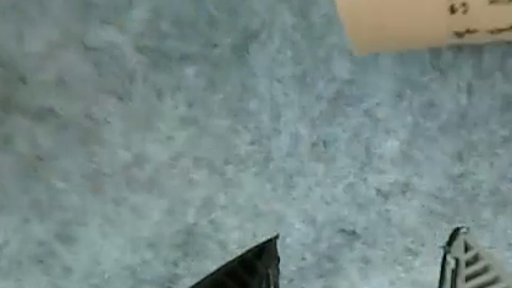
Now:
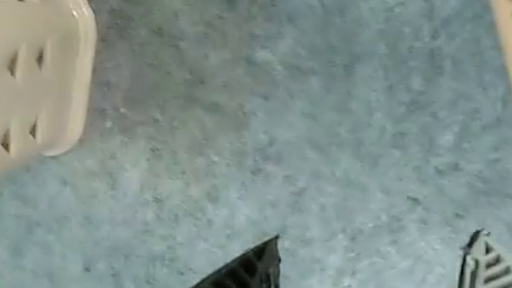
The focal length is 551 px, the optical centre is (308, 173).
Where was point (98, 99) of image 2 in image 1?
out of view
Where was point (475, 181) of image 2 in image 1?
[433, 202]
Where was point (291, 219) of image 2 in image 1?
[180, 263]
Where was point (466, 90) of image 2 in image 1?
[414, 77]
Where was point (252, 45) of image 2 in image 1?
[87, 19]
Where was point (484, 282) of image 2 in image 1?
on the gripper
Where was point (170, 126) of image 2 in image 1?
out of view
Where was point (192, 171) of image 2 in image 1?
[30, 205]
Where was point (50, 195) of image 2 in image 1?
out of view
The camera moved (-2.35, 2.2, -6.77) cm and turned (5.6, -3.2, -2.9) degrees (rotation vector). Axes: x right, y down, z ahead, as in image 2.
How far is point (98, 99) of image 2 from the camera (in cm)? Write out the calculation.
Same point in image 1: out of view, so can't triangulate
Estimated depth ≈ 22.5 cm
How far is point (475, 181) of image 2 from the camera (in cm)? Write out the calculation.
Same point in image 1: (433, 202)
Lens distortion: small
Corrected for the turn = (433, 202) rotated by (-5.6, 3.2, 2.9) degrees = (464, 265)
Parallax in y = 265 - 181 = 84 px
Pixels from centre = 265 - 173 = 92 px
Depth = (focal length · move down - pixels from centre · move ahead) / parallax = (551 · 2.2 - 92 · (-6.77)) / 84 = (1212.2 - (-622.84)) / 84 = 1835.04 / 84 = 21.8 cm
